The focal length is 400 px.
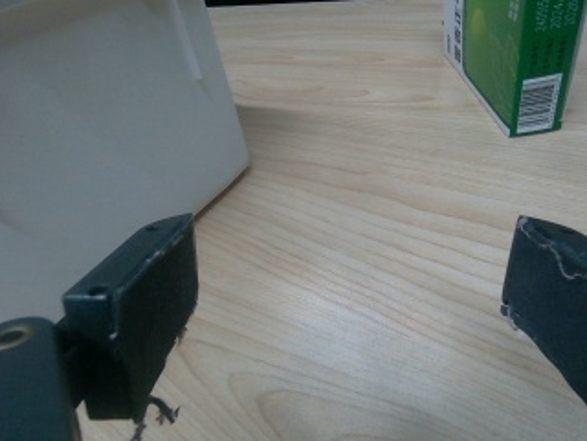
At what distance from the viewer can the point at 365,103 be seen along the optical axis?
0.287m

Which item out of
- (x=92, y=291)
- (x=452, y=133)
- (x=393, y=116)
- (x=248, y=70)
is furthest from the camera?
(x=248, y=70)

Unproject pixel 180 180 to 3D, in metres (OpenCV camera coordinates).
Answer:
(-0.056, -0.020, 0.203)

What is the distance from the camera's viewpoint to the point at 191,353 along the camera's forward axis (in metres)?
0.157

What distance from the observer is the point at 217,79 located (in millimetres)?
206

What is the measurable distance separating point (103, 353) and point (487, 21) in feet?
0.817

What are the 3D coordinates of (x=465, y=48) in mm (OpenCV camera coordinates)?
(117, -118, 267)

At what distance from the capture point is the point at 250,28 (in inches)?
19.98

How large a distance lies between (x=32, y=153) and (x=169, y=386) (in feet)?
0.317

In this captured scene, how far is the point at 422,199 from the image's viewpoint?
19.6cm

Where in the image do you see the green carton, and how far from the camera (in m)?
[518,56], 0.190 m

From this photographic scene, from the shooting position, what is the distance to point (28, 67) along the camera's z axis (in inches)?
5.34

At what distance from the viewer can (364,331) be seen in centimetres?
14.8

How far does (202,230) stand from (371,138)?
11.8 cm

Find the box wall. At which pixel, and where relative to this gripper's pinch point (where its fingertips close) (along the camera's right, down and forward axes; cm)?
(61,138), offset (-9.9, -3.7, 3.8)

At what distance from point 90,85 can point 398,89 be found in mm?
213

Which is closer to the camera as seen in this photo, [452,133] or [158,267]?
[158,267]

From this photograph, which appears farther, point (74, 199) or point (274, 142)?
point (274, 142)

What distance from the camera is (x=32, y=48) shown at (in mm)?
135
